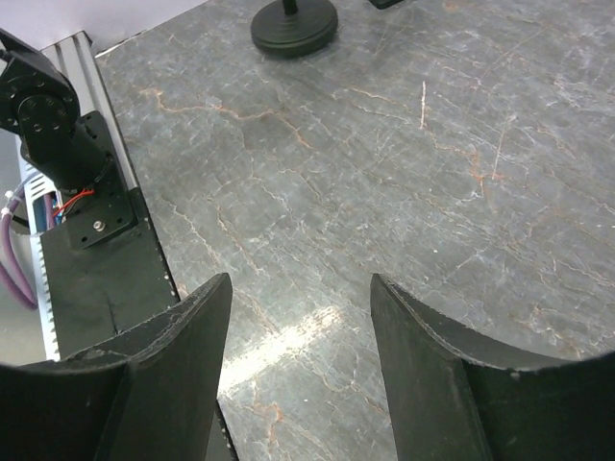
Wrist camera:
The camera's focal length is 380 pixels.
The z-distance from the camera to the spot at (x=266, y=436) is 0.280 metres.
Along the optical axis, the spot at (x=236, y=287) is offset behind the spot at (x=316, y=422) by 0.062 metres.
In camera coordinates, the spot at (x=432, y=178) has a depth of 0.358 metres.
